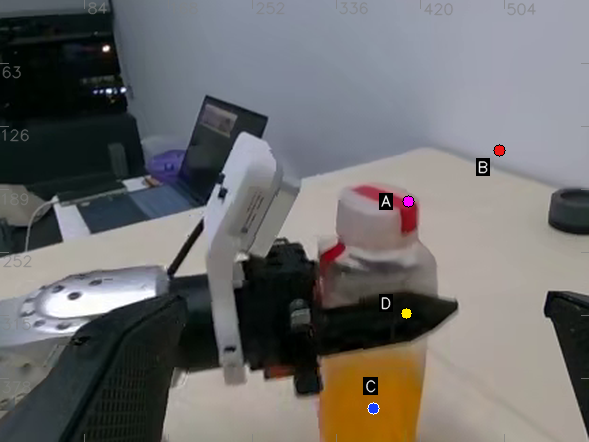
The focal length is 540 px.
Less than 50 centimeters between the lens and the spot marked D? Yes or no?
yes
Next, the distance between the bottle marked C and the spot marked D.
7.4 centimeters
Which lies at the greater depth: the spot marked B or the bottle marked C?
the spot marked B
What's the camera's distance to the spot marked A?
24.9 centimeters
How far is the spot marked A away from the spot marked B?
64.3 centimeters
